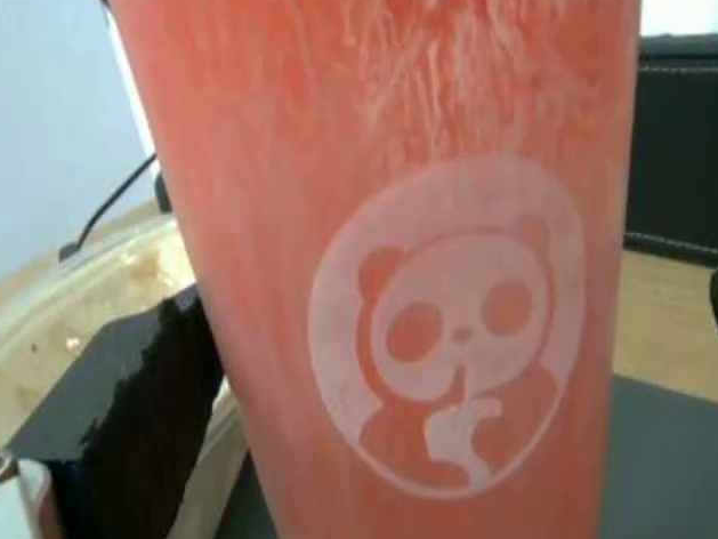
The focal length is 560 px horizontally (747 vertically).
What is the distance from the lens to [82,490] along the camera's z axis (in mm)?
77

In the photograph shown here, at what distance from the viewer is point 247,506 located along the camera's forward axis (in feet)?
0.794

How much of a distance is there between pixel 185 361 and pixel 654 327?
0.752 ft

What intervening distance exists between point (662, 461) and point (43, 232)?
3.343 ft

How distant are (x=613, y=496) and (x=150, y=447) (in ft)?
0.534

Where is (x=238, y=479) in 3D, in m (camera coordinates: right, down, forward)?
(-0.053, 0.071, 0.256)

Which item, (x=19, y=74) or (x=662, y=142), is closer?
(x=662, y=142)

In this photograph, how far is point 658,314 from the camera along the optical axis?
0.259m

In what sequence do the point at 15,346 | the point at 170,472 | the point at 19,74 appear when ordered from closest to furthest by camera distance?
the point at 170,472 → the point at 15,346 → the point at 19,74

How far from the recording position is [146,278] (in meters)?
0.309

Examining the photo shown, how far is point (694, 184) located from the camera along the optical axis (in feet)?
0.914

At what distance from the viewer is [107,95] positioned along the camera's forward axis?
1.028 m

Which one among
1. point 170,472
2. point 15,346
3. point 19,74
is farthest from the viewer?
point 19,74

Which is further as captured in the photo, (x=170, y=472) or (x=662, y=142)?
(x=662, y=142)

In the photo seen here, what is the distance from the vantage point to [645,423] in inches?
8.24

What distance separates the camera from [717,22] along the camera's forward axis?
0.300 meters

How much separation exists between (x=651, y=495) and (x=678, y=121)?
0.540 feet

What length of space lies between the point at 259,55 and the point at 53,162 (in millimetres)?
1047

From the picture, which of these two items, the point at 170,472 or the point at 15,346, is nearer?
the point at 170,472

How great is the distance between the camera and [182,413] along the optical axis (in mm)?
100

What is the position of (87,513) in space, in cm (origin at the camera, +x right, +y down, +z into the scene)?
(-3.5, 2.4, 7.7)

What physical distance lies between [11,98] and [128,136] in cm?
17.6

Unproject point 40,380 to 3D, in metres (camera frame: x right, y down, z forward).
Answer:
(-0.139, 0.037, 0.264)
